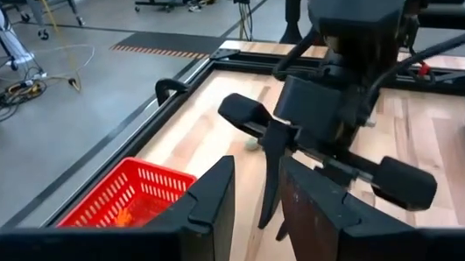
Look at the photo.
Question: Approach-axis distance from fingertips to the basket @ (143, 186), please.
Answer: Roughly 234 mm

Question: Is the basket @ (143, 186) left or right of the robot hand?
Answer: Left

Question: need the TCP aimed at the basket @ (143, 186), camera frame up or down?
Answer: Down

